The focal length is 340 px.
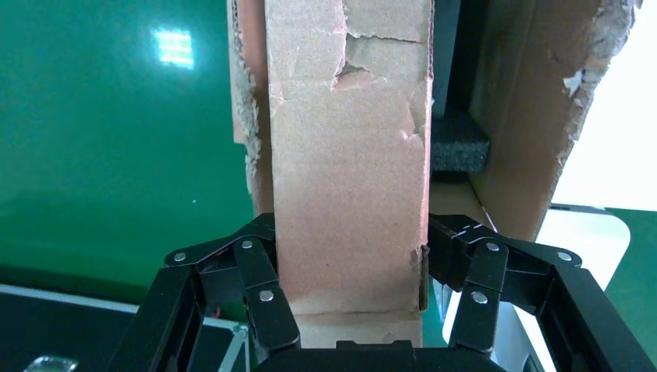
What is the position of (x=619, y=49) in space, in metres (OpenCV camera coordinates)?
(0.221, -0.107, 0.255)

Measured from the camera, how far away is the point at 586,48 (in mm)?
270

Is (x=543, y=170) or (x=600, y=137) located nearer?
(x=543, y=170)

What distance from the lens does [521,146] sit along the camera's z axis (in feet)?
1.21

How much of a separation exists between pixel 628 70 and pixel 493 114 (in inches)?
6.91

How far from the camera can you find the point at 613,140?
471 mm

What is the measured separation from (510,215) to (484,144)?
113 millimetres

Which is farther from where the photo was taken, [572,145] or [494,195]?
[494,195]

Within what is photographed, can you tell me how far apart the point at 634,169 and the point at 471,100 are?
0.814ft

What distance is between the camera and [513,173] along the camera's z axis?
380 mm

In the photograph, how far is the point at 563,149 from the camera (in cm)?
28.8

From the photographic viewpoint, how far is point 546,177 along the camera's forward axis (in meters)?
0.31

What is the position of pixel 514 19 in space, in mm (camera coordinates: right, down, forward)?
(222, -204, 401)

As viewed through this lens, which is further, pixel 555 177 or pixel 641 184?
pixel 641 184

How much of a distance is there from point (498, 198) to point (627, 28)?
0.21 m

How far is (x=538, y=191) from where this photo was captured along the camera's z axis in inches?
12.79

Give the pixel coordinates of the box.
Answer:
(349, 154)

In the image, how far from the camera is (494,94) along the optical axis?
453 mm
